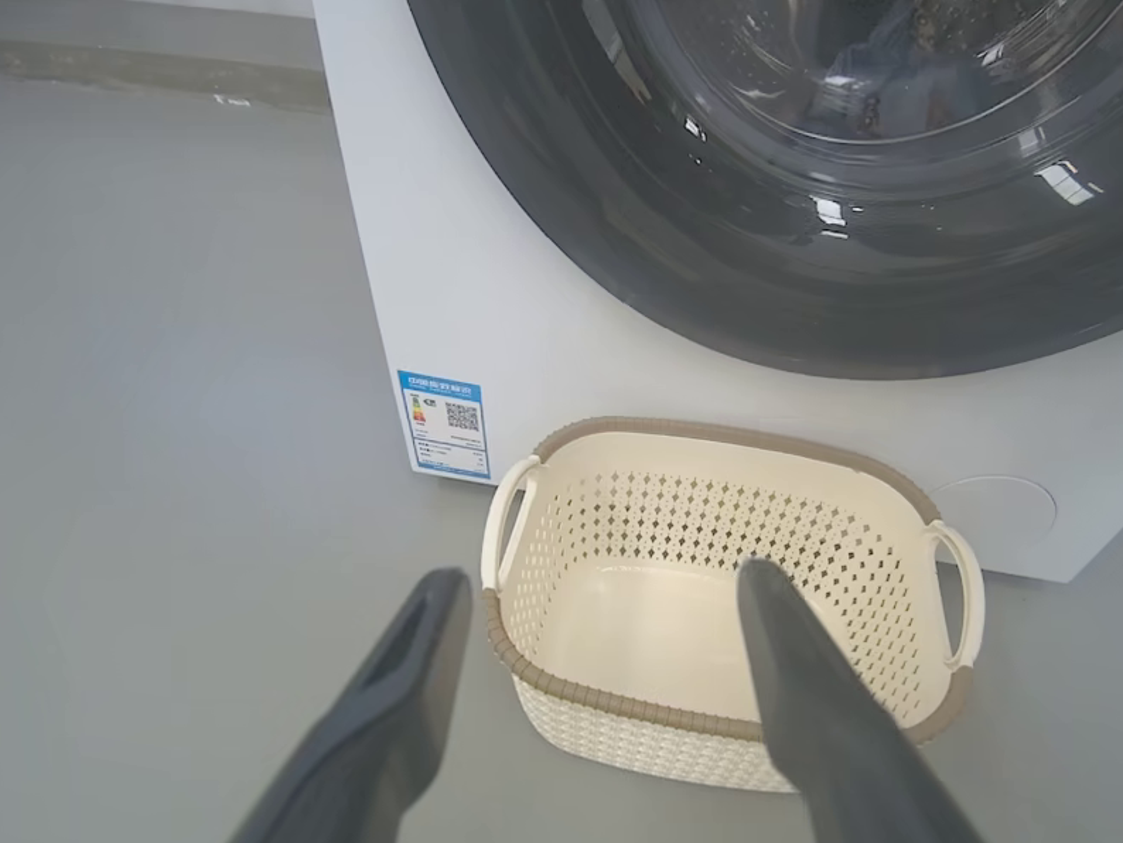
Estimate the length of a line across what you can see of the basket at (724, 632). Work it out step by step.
Real span: about 23.3 cm
Endpoints: (699, 783), (758, 433)
Span in the image = sqrt((758 - 699)^2 + (783 - 433)^2) = 355 px
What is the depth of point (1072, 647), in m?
0.541
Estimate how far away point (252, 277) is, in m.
0.778
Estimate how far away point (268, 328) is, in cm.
73.4
